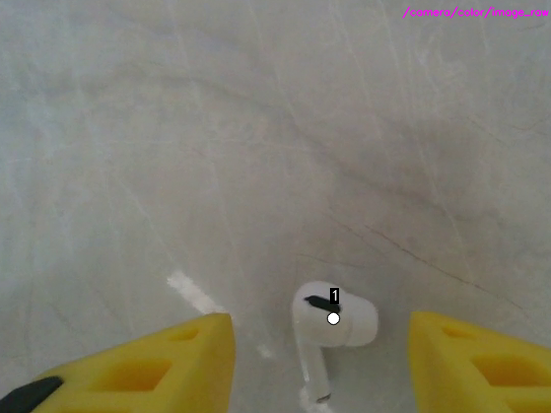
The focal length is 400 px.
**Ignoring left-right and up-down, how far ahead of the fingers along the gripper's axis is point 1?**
0.8cm or so.

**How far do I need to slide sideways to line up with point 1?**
Best guess: 0.4cm to the right.

